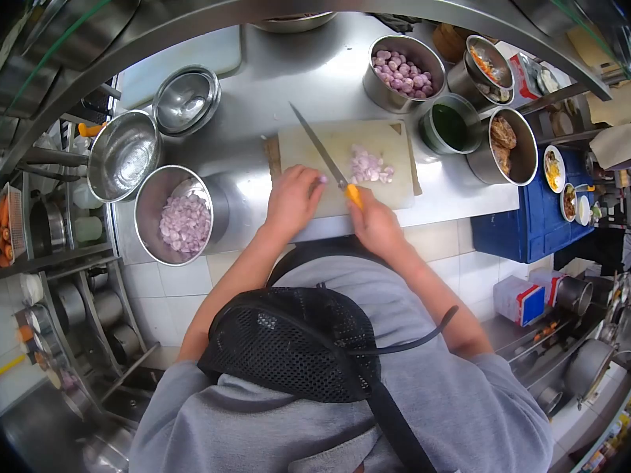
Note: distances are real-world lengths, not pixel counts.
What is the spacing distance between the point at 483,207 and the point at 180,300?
5.310ft

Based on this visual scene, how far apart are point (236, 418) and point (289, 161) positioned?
18.49 inches

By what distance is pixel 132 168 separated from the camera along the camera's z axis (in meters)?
0.456

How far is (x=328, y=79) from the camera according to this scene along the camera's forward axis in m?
0.502

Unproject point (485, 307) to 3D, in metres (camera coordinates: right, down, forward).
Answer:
(1.257, 0.533, 1.433)

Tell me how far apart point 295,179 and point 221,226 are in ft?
0.727

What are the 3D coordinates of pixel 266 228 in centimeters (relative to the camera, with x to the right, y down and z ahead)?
(-8.8, -1.4, 43.6)

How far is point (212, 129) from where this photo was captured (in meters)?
0.513

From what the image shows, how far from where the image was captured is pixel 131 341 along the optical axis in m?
1.145

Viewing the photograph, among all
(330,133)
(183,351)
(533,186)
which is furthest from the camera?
(533,186)

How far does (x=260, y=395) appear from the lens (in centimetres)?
17.9

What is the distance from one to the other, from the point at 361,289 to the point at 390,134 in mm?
366

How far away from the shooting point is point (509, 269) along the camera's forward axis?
4.694 feet

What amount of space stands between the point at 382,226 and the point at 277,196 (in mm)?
199

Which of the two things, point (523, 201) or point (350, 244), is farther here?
point (523, 201)

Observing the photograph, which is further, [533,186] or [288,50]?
[533,186]

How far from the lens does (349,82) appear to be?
0.502 metres

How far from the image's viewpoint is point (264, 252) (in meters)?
0.418

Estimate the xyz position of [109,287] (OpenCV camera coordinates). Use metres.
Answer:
(-1.362, 0.346, 1.155)

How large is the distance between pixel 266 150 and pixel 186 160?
0.679 feet

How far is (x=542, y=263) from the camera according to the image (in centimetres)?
142.3

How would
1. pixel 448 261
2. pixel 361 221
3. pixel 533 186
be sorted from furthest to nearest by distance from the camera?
pixel 448 261 > pixel 533 186 > pixel 361 221
